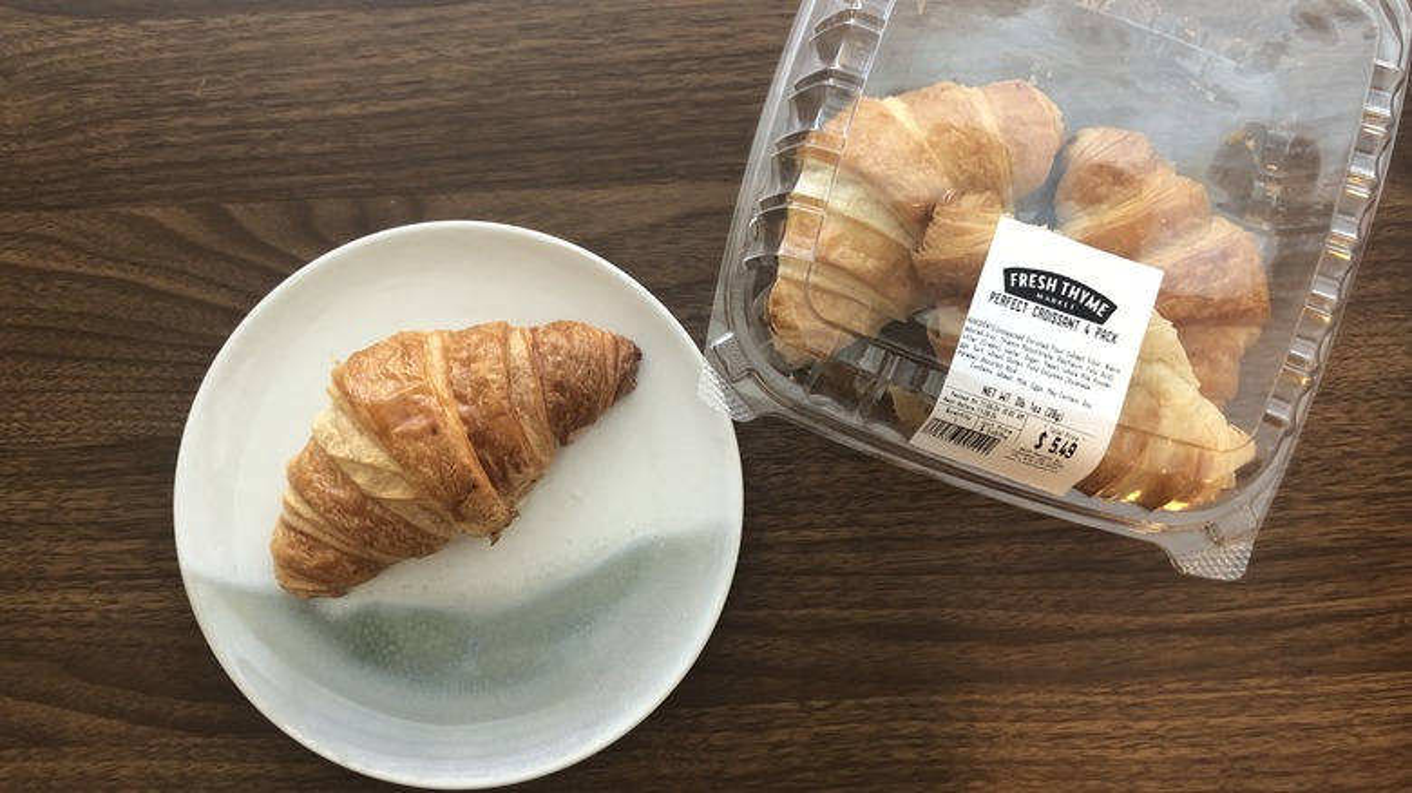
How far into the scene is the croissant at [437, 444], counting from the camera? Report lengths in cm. 48.1cm
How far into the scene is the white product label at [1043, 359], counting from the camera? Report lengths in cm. 40.9cm
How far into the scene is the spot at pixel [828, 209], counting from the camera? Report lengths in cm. 43.5cm
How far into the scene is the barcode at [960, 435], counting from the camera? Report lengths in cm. 42.7cm
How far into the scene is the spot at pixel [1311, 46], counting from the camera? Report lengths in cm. 46.8cm
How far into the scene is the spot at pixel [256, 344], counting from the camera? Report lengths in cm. 51.4cm
